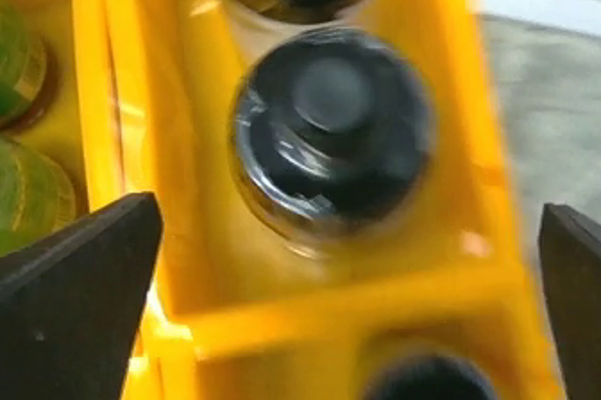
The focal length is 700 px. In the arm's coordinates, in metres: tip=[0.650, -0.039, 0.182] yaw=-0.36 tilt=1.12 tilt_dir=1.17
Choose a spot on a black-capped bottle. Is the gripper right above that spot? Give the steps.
Black-capped bottle: at (333, 115)
Going straight down, the gripper lands at: (340, 233)
Offset right in the picture ≈ -0.003 m
Offset up in the picture ≈ 0.025 m
Picture right, in the arm's axes = (cos(yaw), sin(yaw)) = (cos(-0.36), sin(-0.36)) = (0.936, -0.352)
Picture up, in the arm's axes = (-sin(yaw), cos(yaw)) = (0.352, 0.936)
Move = offset right × picture right + offset up × picture up = -0.003 × (0.936, -0.352) + 0.025 × (0.352, 0.936) = (0.006, 0.024) m
New position = tip + move = (0.650, -0.039) + (0.006, 0.024) = (0.656, -0.015) m
Distance to move = √(0.006² + 0.024²) = 0.025 m
Lined up (within 0.02 m)? 0.025 ≥ 0.02, so no
